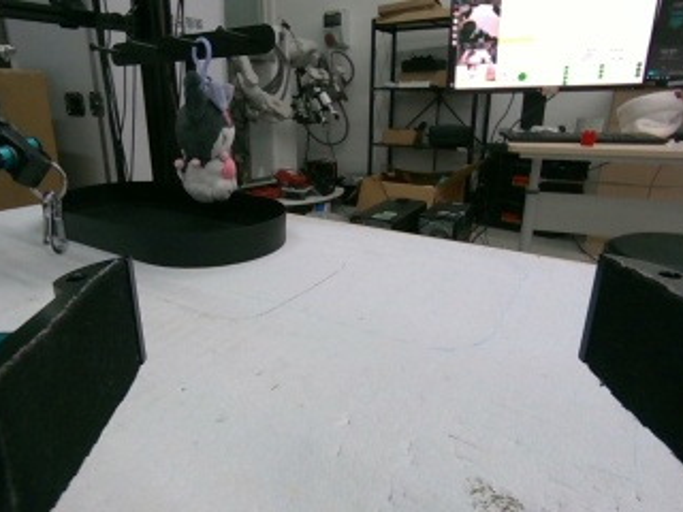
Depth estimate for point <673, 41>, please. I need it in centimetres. Somewhere near 148.3 cm.
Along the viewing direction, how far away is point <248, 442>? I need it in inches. About 7.5 in from the camera.
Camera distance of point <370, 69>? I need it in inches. The camera is 119.5 in from point <370, 69>.
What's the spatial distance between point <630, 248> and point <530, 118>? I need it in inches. Just about 32.1 in.
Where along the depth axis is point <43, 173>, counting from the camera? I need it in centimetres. About 31.9 cm.
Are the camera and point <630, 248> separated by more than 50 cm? Yes
